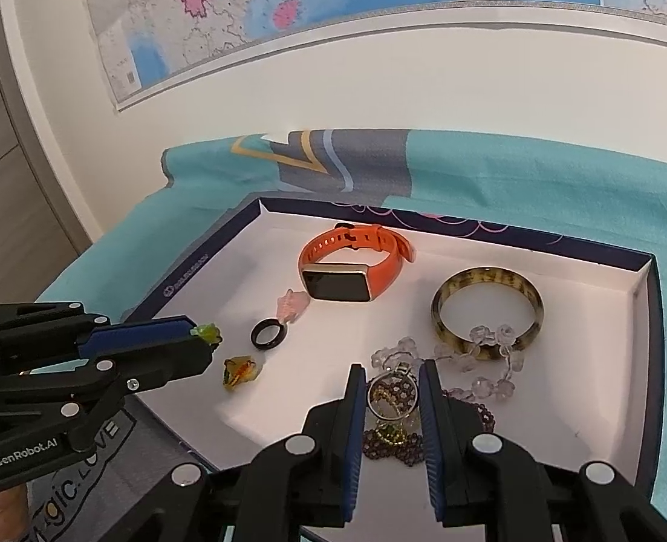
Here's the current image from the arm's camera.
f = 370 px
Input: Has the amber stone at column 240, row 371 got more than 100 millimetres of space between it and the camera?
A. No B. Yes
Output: B. Yes
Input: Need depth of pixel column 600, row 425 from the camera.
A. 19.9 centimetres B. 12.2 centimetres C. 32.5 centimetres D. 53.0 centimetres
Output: B. 12.2 centimetres
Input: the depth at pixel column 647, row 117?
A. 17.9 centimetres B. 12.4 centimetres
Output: A. 17.9 centimetres
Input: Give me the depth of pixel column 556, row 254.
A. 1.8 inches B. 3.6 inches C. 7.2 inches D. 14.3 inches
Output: C. 7.2 inches
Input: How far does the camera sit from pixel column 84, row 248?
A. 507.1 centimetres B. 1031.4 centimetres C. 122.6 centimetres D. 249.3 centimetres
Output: C. 122.6 centimetres
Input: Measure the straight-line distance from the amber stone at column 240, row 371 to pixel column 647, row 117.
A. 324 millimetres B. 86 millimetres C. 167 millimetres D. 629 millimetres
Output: A. 324 millimetres
